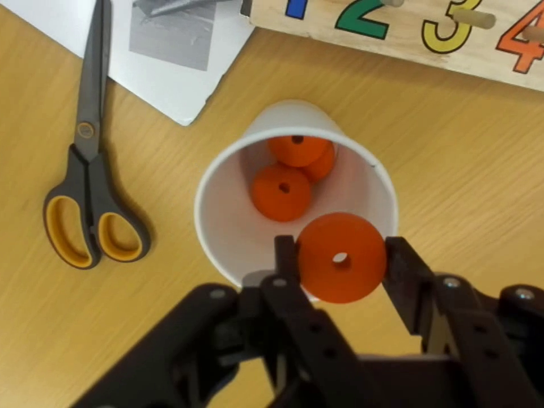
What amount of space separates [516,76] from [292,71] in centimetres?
12.7

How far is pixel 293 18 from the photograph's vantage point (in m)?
0.219

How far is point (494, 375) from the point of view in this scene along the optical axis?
0.266 feet

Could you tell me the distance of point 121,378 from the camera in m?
0.086

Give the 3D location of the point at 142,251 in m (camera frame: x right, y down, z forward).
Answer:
(-0.097, 0.036, 0.311)

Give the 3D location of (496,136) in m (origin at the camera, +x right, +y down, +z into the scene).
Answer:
(0.144, -0.044, 0.270)

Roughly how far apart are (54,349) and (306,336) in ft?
1.228

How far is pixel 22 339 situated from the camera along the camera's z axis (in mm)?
380

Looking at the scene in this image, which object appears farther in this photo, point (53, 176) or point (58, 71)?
point (53, 176)

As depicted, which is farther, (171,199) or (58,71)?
(171,199)

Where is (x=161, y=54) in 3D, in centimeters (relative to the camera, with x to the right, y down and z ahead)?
(-6.7, -9.1, 25.3)

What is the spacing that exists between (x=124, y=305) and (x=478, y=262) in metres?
0.289

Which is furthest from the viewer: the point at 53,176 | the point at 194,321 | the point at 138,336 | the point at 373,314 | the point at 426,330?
the point at 138,336

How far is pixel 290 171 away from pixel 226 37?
88 mm

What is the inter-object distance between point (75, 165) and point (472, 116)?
0.263 m

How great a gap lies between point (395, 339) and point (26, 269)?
0.316m

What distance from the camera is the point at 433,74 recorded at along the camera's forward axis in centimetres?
25.3

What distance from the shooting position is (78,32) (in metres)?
0.249

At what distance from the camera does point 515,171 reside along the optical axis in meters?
0.281

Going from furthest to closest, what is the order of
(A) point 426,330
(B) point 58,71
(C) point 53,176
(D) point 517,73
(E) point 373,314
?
(E) point 373,314
(C) point 53,176
(B) point 58,71
(D) point 517,73
(A) point 426,330

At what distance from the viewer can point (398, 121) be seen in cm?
26.8

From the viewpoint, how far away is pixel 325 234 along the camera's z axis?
0.156 m

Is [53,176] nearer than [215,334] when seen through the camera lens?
No
